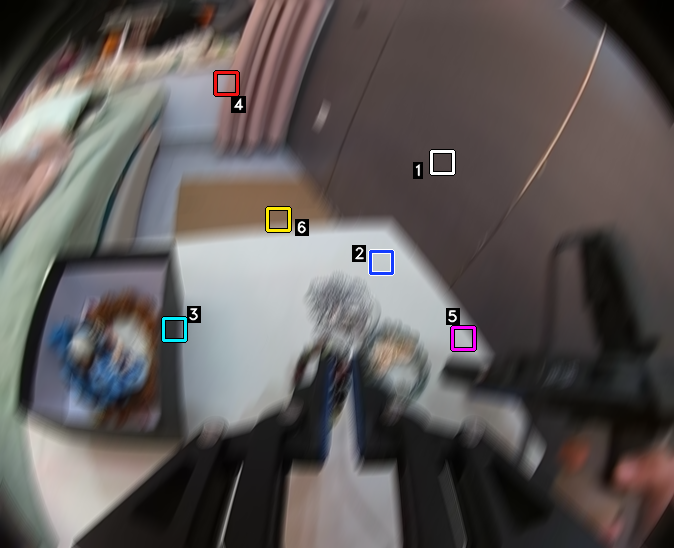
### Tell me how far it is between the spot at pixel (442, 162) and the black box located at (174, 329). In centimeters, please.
72.6 centimetres

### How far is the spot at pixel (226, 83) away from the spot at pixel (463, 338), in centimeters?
154.6 centimetres

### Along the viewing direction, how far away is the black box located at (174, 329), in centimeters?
14.6 centimetres

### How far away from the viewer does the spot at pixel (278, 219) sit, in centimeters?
101.1 centimetres

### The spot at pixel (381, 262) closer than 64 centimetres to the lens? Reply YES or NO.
YES

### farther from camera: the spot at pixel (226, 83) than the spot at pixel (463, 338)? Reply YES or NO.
YES

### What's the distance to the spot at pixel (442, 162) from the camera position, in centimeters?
61.5 centimetres

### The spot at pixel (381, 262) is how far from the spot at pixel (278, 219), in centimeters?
82.0 centimetres

